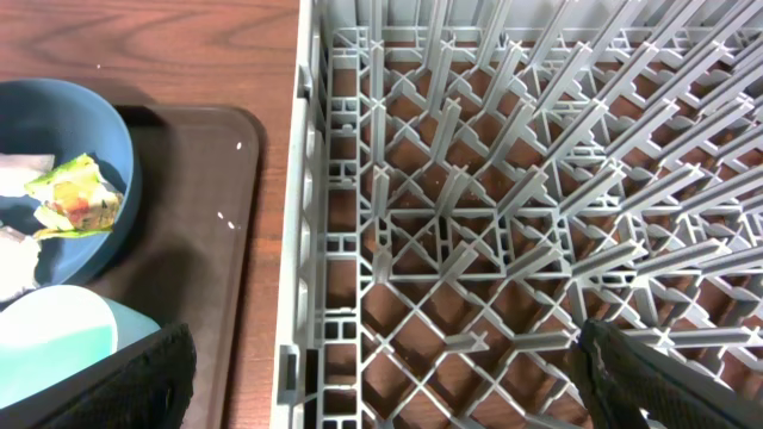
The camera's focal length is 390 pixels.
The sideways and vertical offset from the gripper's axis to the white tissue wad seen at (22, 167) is 0.294 meters to the left and 0.026 meters down.
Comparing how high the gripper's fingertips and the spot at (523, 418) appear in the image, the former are higher.
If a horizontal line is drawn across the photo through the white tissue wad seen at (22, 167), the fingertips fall below it.
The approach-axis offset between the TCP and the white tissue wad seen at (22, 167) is 0.228 meters.
